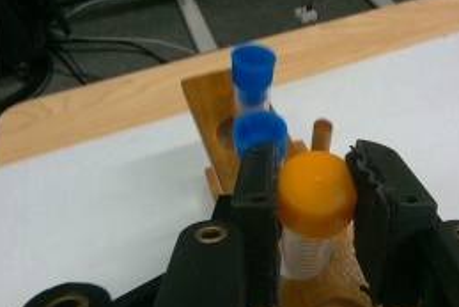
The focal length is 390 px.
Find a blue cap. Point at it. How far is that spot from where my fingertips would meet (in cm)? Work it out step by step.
Where the fingertips would meet: pixel (312, 187), depth ≈ 11.4 cm
Blue cap: pixel (252, 57), depth ≈ 13.9 cm
Ahead = object depth − fingertip depth = 13.9 − 11.4 = 2.5 cm
Right of the fingertips ≈ -2.0 cm
Down from the fingertips ≈ -4.5 cm
Distance = √(ahead² + right² + down²) = √(2.5² + (-2.0)² + (-4.5)²) = 5.5 cm
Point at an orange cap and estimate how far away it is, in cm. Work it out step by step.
Pixel: (314, 183)
Edge pixels: (317, 151), (317, 238)
Apparent size = 238 − 151 = 87 px
Physical size ≈ 2.2 cm
Distance = focal length × physical size ÷ apparent size = 390 × 2.2 ÷ 87 = 9.9 cm
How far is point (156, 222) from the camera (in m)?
0.240
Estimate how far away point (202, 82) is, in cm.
19.0
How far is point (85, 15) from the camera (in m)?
1.600
